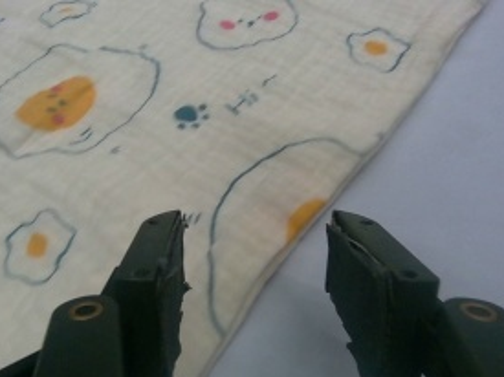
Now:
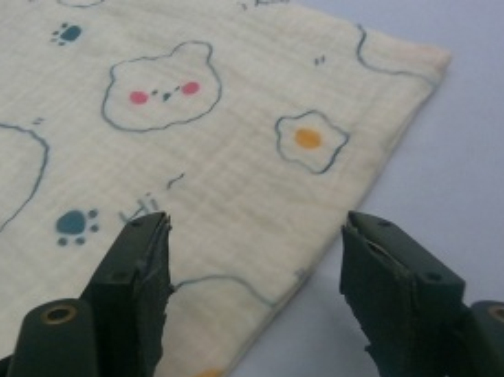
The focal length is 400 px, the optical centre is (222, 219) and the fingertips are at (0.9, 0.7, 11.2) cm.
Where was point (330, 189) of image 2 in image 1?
[399, 80]
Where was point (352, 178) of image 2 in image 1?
[417, 72]
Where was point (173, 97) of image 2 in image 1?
[256, 24]
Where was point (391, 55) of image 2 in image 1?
out of view
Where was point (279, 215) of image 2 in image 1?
[358, 99]
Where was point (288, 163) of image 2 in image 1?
[360, 66]
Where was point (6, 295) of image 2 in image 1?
[143, 162]
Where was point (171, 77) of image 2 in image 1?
[252, 10]
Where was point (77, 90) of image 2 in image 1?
[173, 22]
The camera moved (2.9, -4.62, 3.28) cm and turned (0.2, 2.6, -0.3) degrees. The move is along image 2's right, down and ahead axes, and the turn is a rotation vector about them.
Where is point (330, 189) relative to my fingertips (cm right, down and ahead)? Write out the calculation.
Match in image 1: (399, 80)
Lens distortion: small
With the camera's turn undone = (399, 80) rotated by (-0.2, -2.6, 0.3) degrees = (378, 85)
Disparity in y = 85 - 189 = -104 px
Pixels from centre = 85 - 219 = -134 px
Depth = (focal length * move down - pixels from centre * move ahead) / disparity = (400 * (-4.62) - (-134) * 3.28) / (-104) = (-1848 - (-439.52)) / (-104) = -1408.48 / (-104) = 13.5 cm
Right of the camera = (x - centre x) * depth / focal length = (330 - 222) * 13.5 / 400 = 3.6 cm
Down from the camera = (y - centre y) * depth / focal length = (189 - 219) * 13.5 / 400 = -1.0 cm
From the fingertips = (right, down, depth) - fingertips = (3.6, -1.0, 13.5) - (0.9, 0.7, 11.2) = (2.7, -1.7, 2.3) cm
Is that point where the fingertips would close? no
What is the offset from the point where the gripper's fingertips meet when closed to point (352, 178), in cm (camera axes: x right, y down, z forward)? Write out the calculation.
Match in image 1: (417, 72)
Lens distortion: small
With the camera's turn undone = (417, 72) rotated by (-0.2, -2.6, 0.3) degrees = (396, 78)
Disparity in y = 78 - 178 = -100 px
Pixels from centre = 78 - 219 = -141 px
Depth = (focal length * move down - pixels from centre * move ahead) / disparity = (400 * (-4.62) - (-141) * 3.28) / (-100) = (-1848 - (-462.48)) / (-100) = -1385.52 / (-100) = 13.9 cm
Right of the camera = (x - centre x) * depth / focal length = (352 - 222) * 13.9 / 400 = 4.5 cm
Down from the camera = (y - centre y) * depth / focal length = (178 - 219) * 13.9 / 400 = -1.4 cm
From the fingertips = (right, down, depth) - fingertips = (4.5, -1.4, 13.9) - (0.9, 0.7, 11.2) = (3.6, -2.1, 2.7) cm
Is that point where the fingertips would close? no
